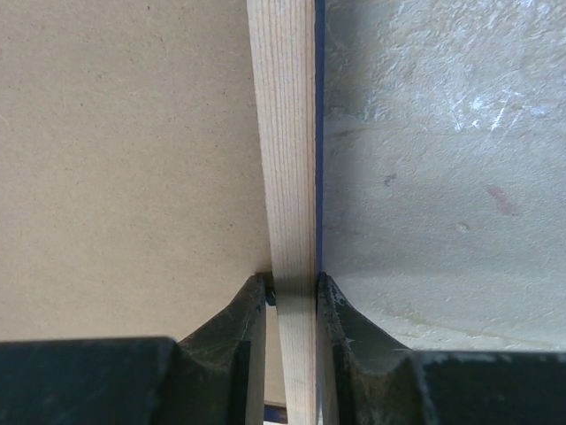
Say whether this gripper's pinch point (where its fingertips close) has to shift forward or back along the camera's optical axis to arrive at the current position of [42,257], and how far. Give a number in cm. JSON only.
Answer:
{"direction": "forward", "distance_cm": 3.6}

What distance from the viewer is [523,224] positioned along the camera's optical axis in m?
0.122

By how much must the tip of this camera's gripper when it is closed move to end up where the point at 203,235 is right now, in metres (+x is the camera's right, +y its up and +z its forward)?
(-0.035, 0.019, 0.005)

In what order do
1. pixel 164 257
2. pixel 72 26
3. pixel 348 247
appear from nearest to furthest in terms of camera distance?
pixel 72 26 < pixel 348 247 < pixel 164 257

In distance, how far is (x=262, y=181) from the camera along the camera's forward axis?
0.130 meters

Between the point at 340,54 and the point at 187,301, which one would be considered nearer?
the point at 340,54

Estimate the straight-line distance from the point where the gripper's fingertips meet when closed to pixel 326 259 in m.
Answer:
0.016

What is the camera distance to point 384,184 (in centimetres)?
12.4

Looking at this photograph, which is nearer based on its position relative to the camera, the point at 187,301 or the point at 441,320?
the point at 441,320

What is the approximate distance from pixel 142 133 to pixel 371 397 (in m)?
0.112

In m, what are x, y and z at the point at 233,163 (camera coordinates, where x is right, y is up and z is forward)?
(-0.016, 0.016, 0.128)

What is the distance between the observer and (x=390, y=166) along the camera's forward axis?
0.119m

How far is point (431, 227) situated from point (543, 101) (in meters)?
0.050

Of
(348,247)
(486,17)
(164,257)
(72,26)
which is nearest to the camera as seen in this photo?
(486,17)

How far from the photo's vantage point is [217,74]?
11.1 centimetres

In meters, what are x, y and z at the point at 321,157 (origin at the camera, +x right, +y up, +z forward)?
(0.012, 0.017, 0.119)

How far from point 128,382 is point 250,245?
0.116 metres

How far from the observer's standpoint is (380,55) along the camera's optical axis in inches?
3.96

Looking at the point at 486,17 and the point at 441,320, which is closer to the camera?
the point at 486,17

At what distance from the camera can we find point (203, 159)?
0.130 meters

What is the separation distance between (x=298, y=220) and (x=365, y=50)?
0.053 m

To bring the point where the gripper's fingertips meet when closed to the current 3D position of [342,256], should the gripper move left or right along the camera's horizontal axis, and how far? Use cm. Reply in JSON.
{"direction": "right", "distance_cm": 1.9}

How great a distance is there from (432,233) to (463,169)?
27 millimetres

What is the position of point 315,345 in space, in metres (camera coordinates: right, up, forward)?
(0.013, -0.054, 0.153)

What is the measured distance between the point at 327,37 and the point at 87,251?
0.456 feet

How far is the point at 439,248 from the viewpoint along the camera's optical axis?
0.135m

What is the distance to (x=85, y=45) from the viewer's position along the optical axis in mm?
116
